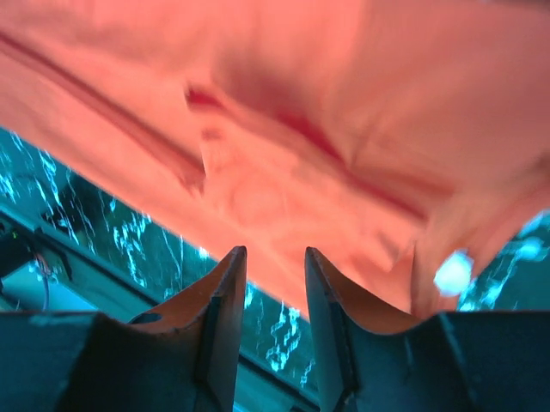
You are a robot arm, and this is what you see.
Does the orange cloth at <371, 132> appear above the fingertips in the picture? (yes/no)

Yes

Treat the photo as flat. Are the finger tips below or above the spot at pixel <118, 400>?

Above

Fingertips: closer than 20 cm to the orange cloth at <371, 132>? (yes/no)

Yes

